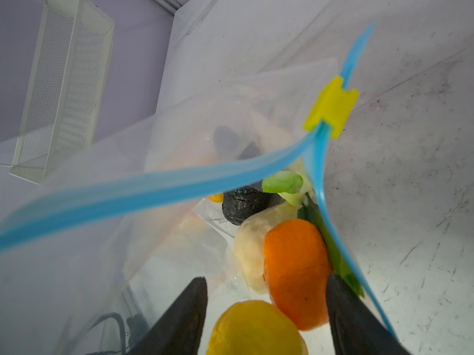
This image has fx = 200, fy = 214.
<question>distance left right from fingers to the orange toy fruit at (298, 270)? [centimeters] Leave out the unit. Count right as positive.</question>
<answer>2.0</answer>
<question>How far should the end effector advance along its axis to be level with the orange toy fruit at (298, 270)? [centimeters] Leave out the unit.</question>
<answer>1.5</answer>
